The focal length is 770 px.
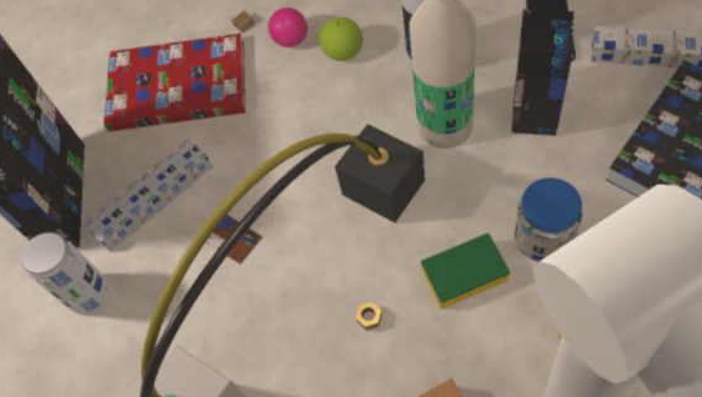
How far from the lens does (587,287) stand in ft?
1.50

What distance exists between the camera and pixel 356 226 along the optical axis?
114.8 centimetres

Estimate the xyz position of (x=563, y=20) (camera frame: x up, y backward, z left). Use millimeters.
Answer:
(244, -1041, -292)

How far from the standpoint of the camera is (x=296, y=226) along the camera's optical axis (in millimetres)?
1160

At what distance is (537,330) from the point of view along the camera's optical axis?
3.395 feet

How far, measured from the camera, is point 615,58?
1226 mm

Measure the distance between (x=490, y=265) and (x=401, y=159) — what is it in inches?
7.68

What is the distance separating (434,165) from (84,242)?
54.4cm

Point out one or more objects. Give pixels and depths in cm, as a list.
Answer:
- box (149,195): 117.5 cm
- ball (287,28): 128.0 cm
- book (175,83): 130.0 cm

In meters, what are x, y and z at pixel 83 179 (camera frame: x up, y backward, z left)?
(0.030, -1.248, 0.424)

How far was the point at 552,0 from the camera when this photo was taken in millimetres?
1308

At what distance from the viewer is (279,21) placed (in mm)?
1282

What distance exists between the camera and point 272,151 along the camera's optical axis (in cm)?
123.2
